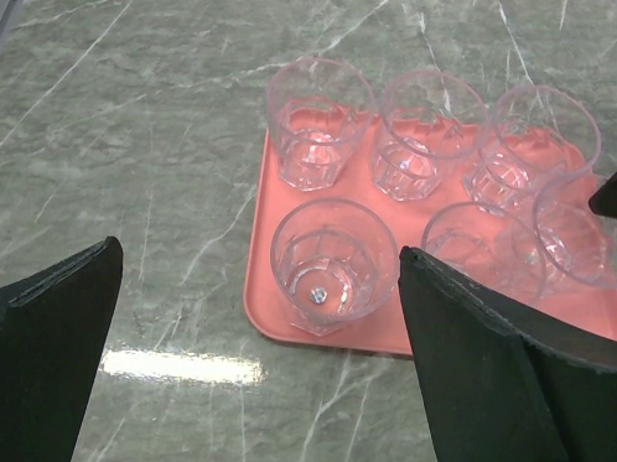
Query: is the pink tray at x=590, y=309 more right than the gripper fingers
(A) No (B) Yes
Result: B
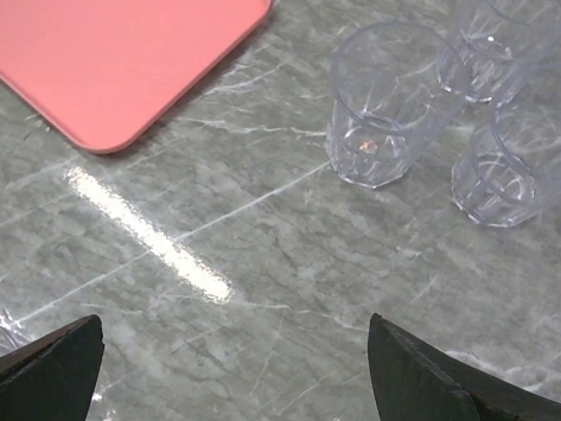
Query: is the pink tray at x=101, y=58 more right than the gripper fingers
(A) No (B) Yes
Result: A
